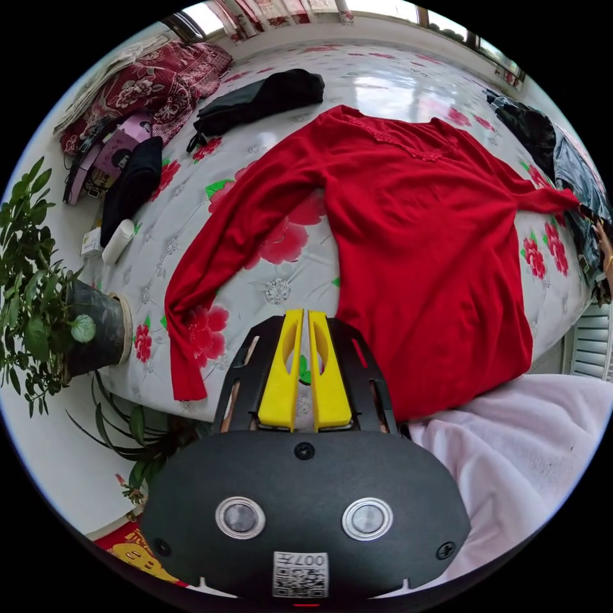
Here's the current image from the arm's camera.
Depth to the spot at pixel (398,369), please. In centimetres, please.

17.2 centimetres

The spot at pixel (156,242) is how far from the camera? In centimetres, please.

25.3 centimetres

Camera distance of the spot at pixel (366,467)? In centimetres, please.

4.0 centimetres

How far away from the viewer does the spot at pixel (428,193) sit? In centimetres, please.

16.7 centimetres

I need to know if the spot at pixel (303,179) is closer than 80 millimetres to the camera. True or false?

False

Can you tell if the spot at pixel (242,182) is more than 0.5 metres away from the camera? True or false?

False

